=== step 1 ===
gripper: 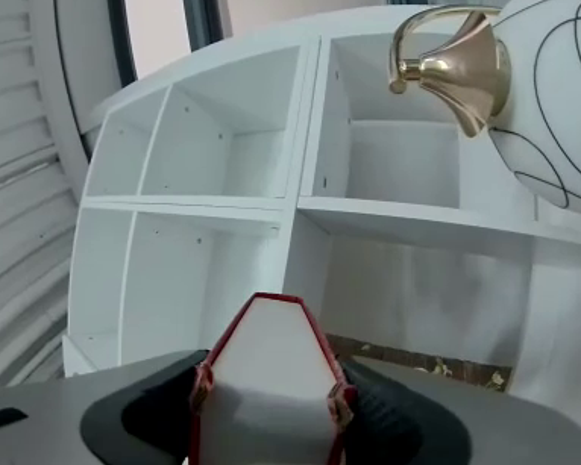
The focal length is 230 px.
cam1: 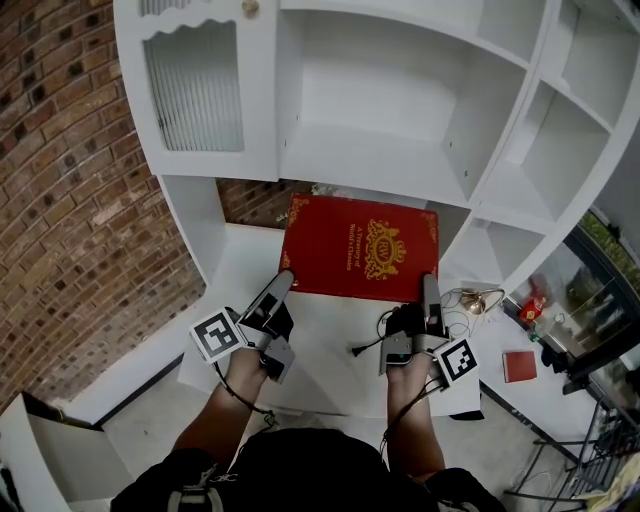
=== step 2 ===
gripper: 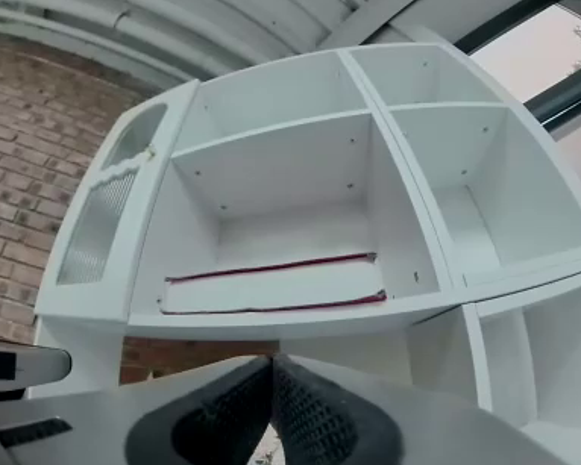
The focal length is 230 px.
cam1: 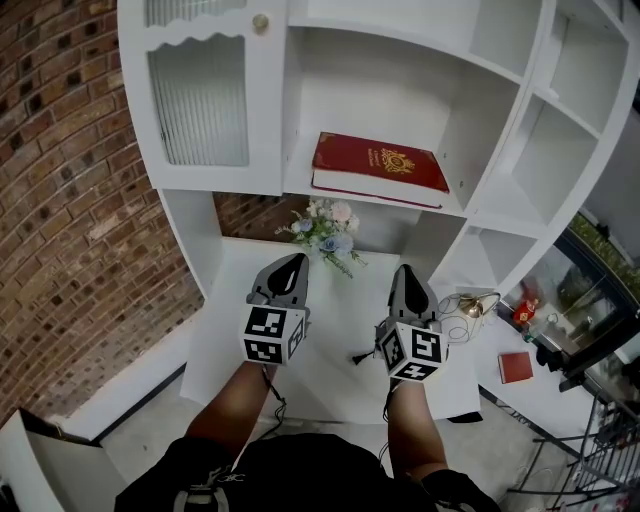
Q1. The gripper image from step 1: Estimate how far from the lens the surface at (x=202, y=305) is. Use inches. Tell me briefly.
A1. The depth is 23.2 inches.

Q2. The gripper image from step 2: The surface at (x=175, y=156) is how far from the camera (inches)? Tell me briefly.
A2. It's roughly 16.6 inches from the lens.

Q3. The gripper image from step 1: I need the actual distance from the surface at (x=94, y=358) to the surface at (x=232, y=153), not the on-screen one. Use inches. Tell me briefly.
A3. Roughly 27.0 inches in a straight line.

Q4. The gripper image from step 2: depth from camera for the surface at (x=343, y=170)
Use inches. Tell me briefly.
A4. It's 19.2 inches away.

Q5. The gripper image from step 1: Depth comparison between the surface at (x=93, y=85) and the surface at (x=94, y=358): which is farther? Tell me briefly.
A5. The surface at (x=93, y=85), by depth.

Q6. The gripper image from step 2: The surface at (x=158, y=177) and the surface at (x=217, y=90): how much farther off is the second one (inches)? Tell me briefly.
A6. Just about 8.5 inches.

